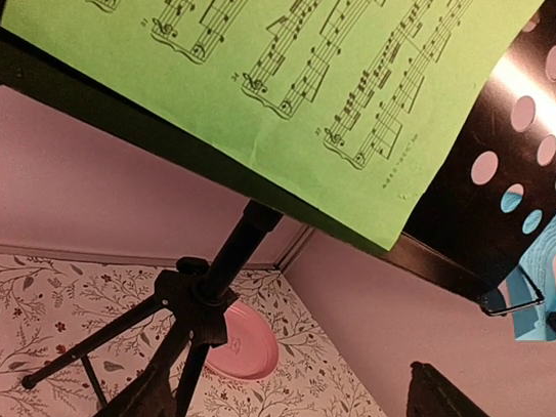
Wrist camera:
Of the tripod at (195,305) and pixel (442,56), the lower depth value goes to pixel (442,56).
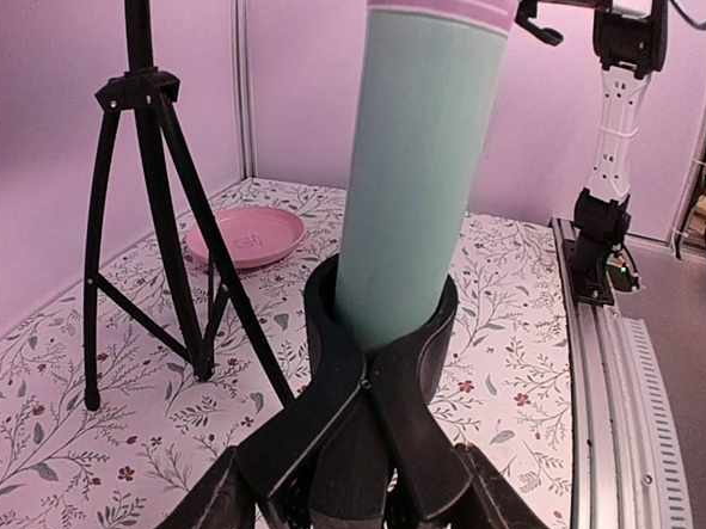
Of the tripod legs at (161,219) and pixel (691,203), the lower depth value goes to the tripod legs at (161,219).
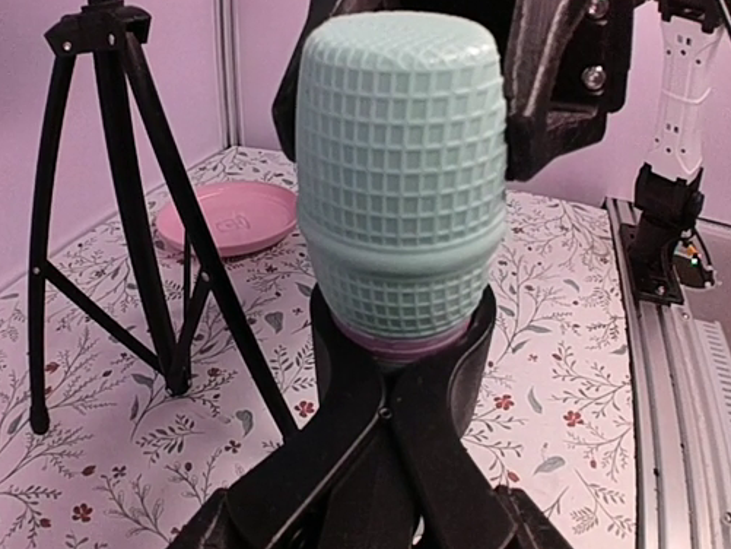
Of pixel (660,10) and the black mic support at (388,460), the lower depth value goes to the black mic support at (388,460).
